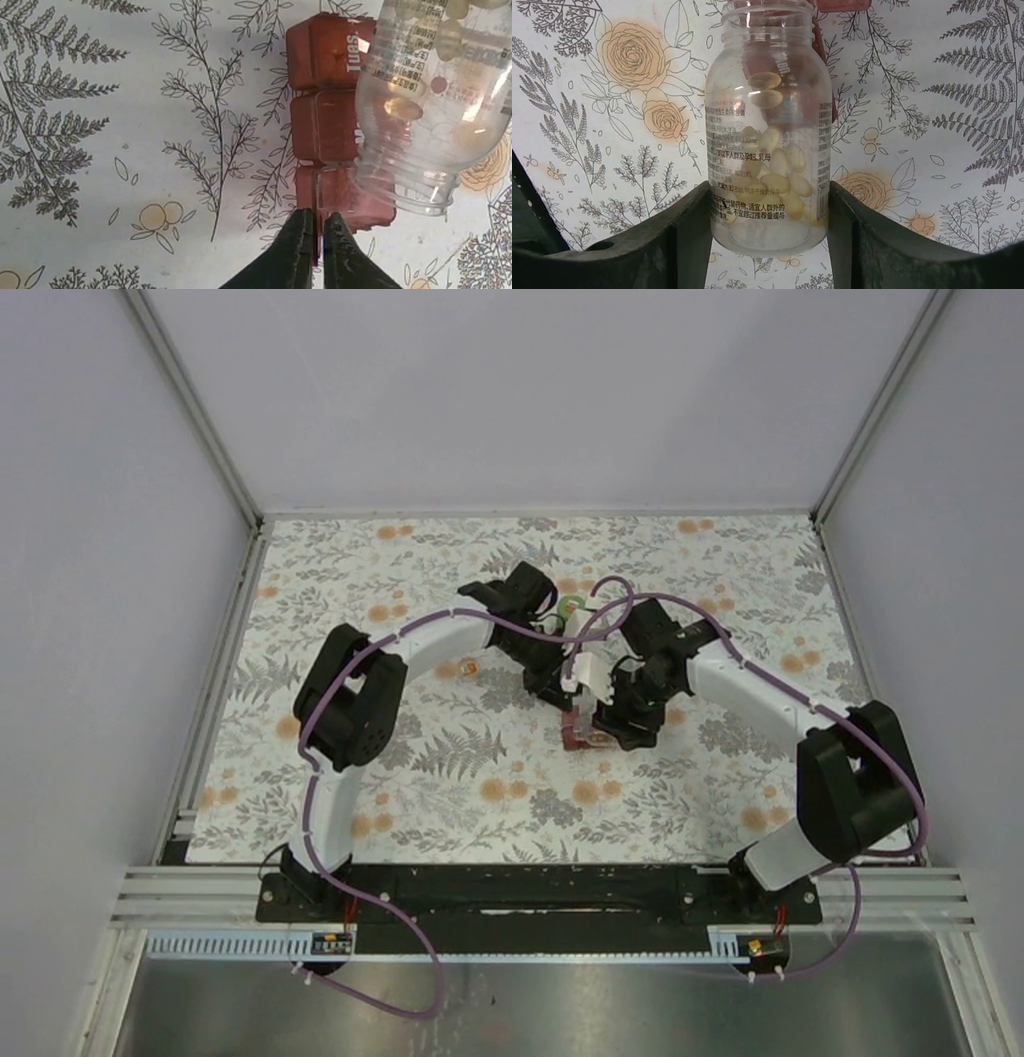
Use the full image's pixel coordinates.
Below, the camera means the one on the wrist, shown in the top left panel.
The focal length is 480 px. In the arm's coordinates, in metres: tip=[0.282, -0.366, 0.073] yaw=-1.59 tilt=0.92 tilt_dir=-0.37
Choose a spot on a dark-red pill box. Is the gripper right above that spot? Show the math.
Dark-red pill box: pixel (324, 103)
Going straight down, the gripper lands at: (261, 203)
Gap right in the picture ~ 0.013 m
Gap up in the picture ~ 0.040 m
Picture right, in the arm's axes = (cos(yaw), sin(yaw)) = (cos(-1.59), sin(-1.59)) = (-0.019, -1.000)
Picture up, in the arm's axes = (-sin(yaw), cos(yaw)) = (1.000, -0.019)
Move = gap right * picture right + gap up * picture up = 0.013 * (-0.019, -1.000) + 0.040 * (1.000, -0.019) = (0.040, -0.014) m
Target = tip + move = (0.282, -0.366) + (0.040, -0.014) = (0.322, -0.380) m
Distance to move = sqrt(0.040**2 + (-0.014)**2) = 0.042 m
Lined up (within 0.02 m)? 0.042 >= 0.02, so no
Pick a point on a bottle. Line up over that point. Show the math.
Bottle: pixel (456, 71)
Going straight down, the gripper lands at: (261, 203)
Gap right in the picture ~ 0.029 m
Gap up in the picture ~ 0.046 m
Picture right, in the arm's axes = (cos(yaw), sin(yaw)) = (cos(-1.59), sin(-1.59)) = (-0.019, -1.000)
Picture up, in the arm's axes = (-sin(yaw), cos(yaw)) = (1.000, -0.019)
Move = gap right * picture right + gap up * picture up = 0.029 * (-0.019, -1.000) + 0.046 * (1.000, -0.019) = (0.045, -0.030) m
Target = tip + move = (0.282, -0.366) + (0.045, -0.030) = (0.327, -0.396) m
Distance to move = sqrt(0.045**2 + (-0.030)**2) = 0.054 m
Lined up already (within 0.02 m)? 0.054 >= 0.02, so no
